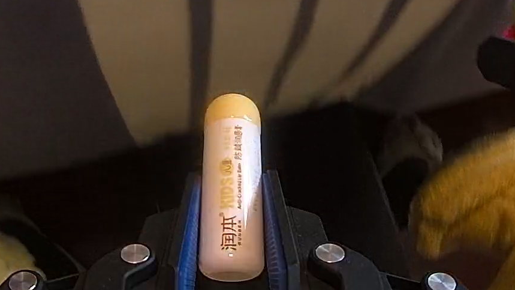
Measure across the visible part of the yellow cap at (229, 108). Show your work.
Physical span ≈ 1.6 cm
Endpoints: (207, 108), (258, 109)
Span in the image = √((258 - 207)² + (109 - 108)²) = 51 px
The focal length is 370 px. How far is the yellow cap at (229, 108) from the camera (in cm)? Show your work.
Depth = focal length · physical span / span in the image = 370 · 1.6 / 51 = 11.6 cm
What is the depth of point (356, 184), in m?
0.305
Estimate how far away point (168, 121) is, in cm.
23.6
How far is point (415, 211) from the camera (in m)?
0.389
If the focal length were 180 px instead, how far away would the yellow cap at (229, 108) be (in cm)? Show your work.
Depth = focal length · physical span / span in the image = 180 · 1.6 / 51 = 5.6 cm
